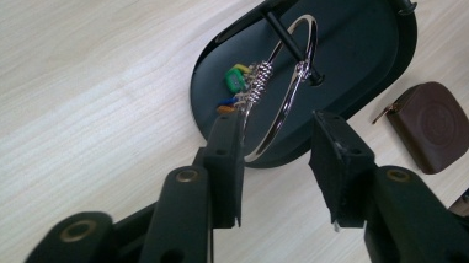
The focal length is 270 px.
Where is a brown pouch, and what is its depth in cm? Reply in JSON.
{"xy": [425, 113], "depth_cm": 32.7}
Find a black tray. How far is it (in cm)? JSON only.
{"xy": [356, 1], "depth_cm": 33.1}
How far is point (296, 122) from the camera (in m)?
0.309
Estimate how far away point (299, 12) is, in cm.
31.1
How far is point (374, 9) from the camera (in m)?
0.339
